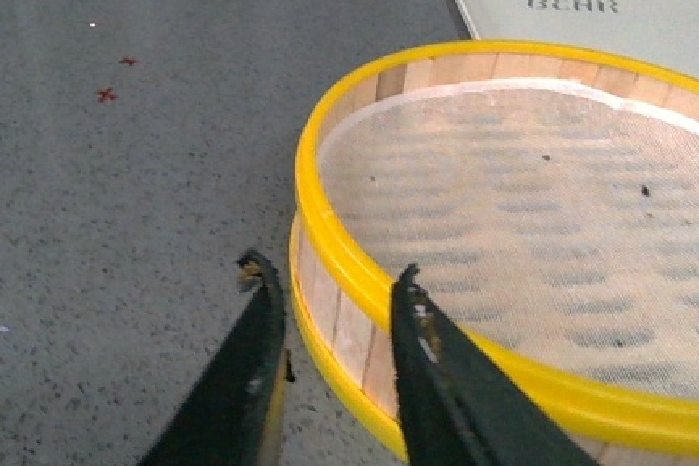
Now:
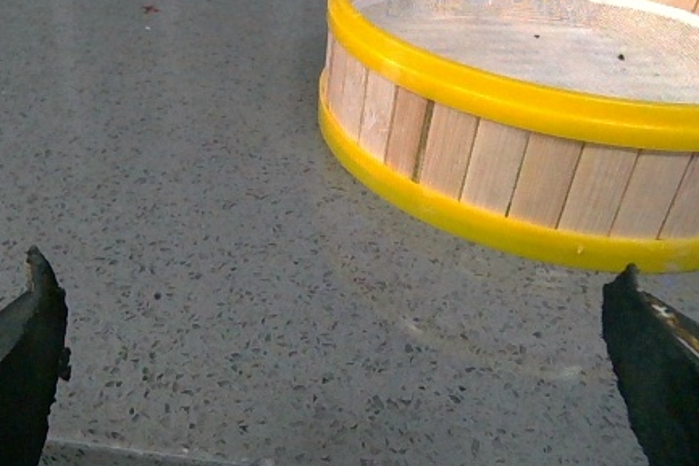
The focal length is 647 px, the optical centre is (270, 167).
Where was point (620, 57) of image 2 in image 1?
[644, 191]
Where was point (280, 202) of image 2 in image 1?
hidden
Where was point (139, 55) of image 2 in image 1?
[88, 175]
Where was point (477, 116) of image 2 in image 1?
hidden
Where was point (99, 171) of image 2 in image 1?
[24, 391]
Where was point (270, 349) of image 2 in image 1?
out of view
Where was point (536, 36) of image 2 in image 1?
[546, 157]
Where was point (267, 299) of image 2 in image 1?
out of view
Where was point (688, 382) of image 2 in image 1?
on the gripper
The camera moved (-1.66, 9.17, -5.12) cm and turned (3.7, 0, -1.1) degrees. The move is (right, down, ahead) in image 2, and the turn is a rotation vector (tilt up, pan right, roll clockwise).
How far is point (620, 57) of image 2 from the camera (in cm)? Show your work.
Match in image 1: (644, 191)
Lens distortion: small
Corrected for the turn = (644, 191) rotated by (-3.7, 0, 1.1) degrees = (645, 240)
Disparity in y = 240 − 57 = 183 px
Pixels from centre = 240 − 167 = 73 px
Depth = (focal length × move down − pixels from centre × move ahead) ÷ disparity = (647 × 9.17 − 73 × (-5.12)) ÷ 183 = (5932.99 − (-373.76)) ÷ 183 = 6306.75 ÷ 183 = 34.5 cm
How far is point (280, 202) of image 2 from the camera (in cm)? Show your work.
Match in image 1: hidden, so can't triangulate
Depth by eye ≈ 26.2 cm
